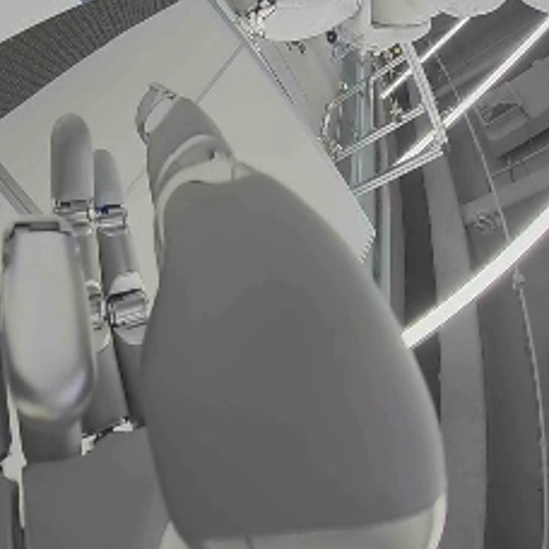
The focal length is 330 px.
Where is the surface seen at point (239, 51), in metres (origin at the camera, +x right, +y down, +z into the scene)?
(-0.104, -0.654, 1.077)

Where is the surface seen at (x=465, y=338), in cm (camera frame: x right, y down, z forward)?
(140.2, 38.6, 221.0)

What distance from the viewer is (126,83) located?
897 millimetres

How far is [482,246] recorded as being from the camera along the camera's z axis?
250.9 centimetres

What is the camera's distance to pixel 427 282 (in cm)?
273.2

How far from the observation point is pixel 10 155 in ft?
2.423

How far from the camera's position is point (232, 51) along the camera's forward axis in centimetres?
106.3

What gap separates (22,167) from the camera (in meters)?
0.767

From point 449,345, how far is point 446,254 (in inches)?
26.69

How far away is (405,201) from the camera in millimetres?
3300

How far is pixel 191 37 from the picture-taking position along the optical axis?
980 millimetres

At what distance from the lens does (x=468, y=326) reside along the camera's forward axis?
2232mm

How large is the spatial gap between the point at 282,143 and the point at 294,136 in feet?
0.204

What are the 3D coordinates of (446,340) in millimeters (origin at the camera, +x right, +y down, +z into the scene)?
(1306, 410, 2328)
